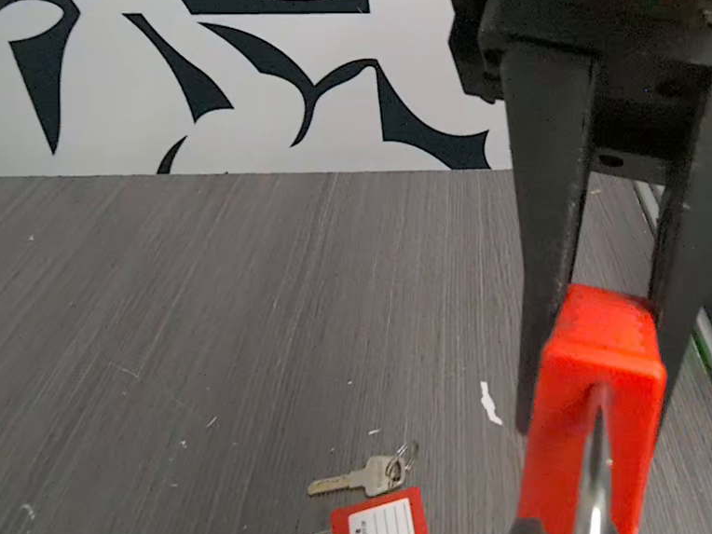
Find the depth of the spot at (x=15, y=145). [centimeters] Answer: 76.3
How far away does the spot at (x=605, y=438) sit from the point where this was shot (centimeters)? Answer: 8.8
Which one is deeper in the image, the spot at (x=111, y=368) or the spot at (x=499, y=11)? Answer: spot at (x=111, y=368)
How far into the scene is the spot at (x=534, y=275), counting from the camera (centimeters)? Answer: 12.9
